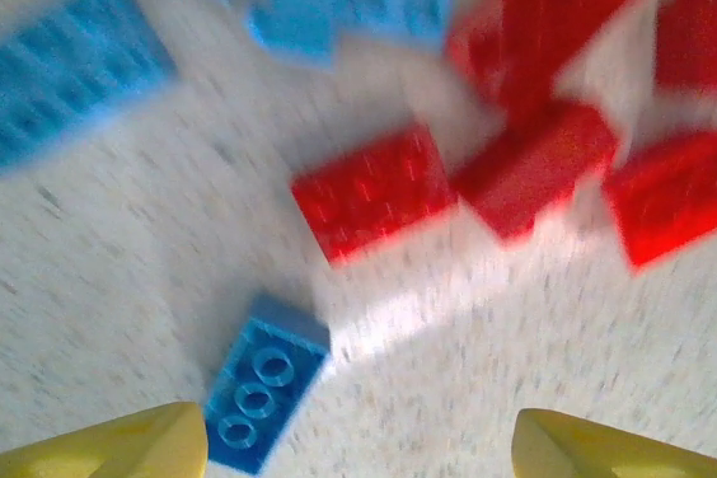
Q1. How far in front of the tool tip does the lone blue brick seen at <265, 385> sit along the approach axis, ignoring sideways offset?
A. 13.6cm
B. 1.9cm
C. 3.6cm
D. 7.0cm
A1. D.

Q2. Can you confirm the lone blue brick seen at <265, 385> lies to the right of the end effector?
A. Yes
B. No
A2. B.

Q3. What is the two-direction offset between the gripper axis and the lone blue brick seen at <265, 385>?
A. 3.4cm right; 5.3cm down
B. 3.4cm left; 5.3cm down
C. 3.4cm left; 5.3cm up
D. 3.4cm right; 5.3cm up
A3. B.

